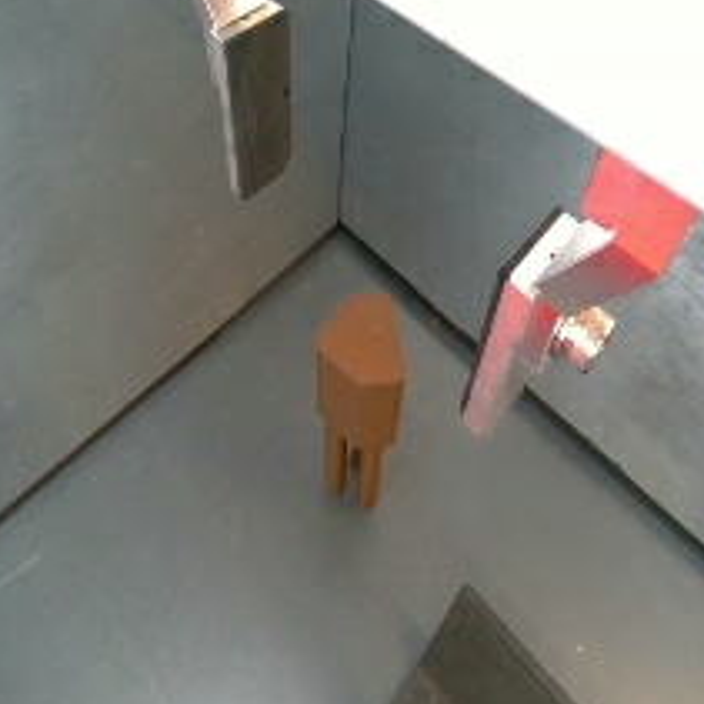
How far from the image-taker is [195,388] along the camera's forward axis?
1.118ft

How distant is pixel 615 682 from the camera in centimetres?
26.6

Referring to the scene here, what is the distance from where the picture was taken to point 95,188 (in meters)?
0.31

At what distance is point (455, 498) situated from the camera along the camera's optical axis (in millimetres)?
311

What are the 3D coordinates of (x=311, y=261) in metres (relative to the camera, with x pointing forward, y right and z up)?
(0.402, -0.031, 0.051)

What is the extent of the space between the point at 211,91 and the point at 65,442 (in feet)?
0.64

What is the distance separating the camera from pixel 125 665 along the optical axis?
25.7 cm

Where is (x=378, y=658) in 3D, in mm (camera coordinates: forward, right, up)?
(266, 14, -119)

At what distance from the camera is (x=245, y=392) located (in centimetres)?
34.2

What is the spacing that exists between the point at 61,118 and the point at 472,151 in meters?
0.26

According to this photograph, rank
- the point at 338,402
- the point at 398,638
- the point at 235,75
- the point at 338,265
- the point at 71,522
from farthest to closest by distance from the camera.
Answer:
the point at 338,265
the point at 71,522
the point at 398,638
the point at 338,402
the point at 235,75

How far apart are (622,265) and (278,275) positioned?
323mm

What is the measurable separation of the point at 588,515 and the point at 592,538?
0.036ft

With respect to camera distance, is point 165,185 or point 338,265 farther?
point 338,265

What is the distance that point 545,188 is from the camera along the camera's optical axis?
33.9 centimetres

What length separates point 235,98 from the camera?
12.1 cm

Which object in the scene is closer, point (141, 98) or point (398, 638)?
point (398, 638)

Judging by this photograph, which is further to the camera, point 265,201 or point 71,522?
point 265,201

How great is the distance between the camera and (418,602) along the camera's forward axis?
28.1 cm

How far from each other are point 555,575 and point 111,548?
249 mm

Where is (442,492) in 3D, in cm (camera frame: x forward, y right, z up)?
(31.4, 5.4, -6.3)

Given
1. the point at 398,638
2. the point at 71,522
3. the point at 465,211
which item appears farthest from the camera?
the point at 465,211

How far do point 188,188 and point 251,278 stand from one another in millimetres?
62
